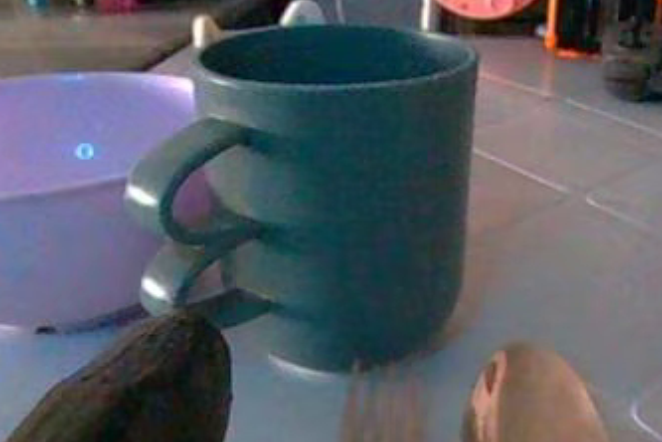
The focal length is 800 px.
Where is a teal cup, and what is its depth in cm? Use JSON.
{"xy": [329, 144], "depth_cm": 18.4}
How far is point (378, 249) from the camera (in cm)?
20.3
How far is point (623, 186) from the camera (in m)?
0.358
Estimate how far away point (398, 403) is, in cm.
21.5
